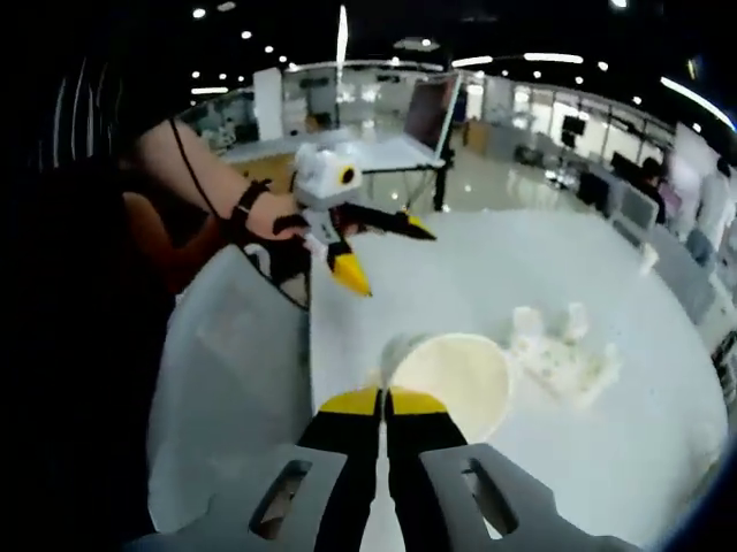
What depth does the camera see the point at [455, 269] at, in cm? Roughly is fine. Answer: about 47 centimetres
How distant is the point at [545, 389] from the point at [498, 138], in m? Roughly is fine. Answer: about 5.27 metres
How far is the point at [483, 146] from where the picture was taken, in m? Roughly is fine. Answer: about 4.19 metres
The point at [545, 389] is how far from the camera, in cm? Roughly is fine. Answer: about 27 centimetres
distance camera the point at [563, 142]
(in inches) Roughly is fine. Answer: about 117 inches
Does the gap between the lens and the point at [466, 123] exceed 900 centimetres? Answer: no
